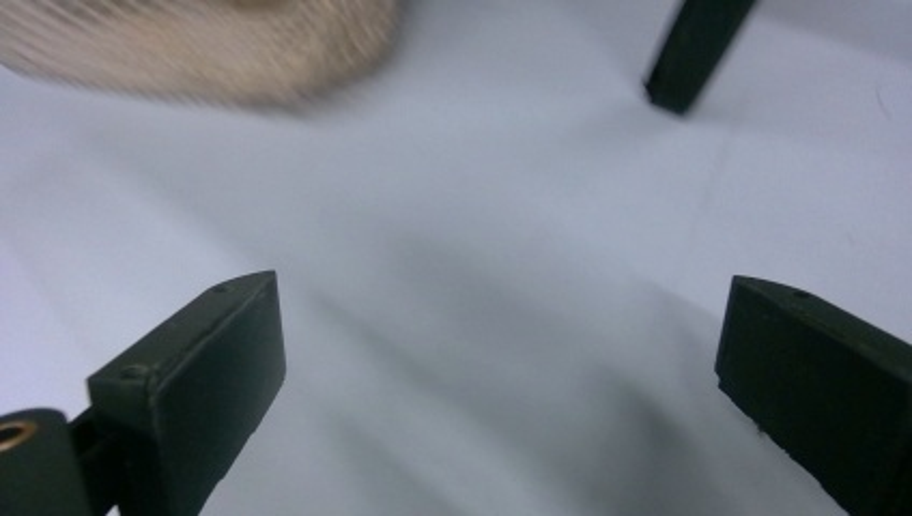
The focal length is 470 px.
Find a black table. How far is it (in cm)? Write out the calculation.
Location: (689, 50)
Endpoints: (669, 31), (719, 61)
Span in the image = sqrt((719 - 669)^2 + (61 - 31)^2) = 58 px
True span ≈ 1.7 cm
Depth = focal length * true span / span in the image = 470 * 1.7 / 58 = 13.8 cm
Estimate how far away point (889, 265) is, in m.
0.123
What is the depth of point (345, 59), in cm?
15.3
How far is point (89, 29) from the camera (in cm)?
14.6
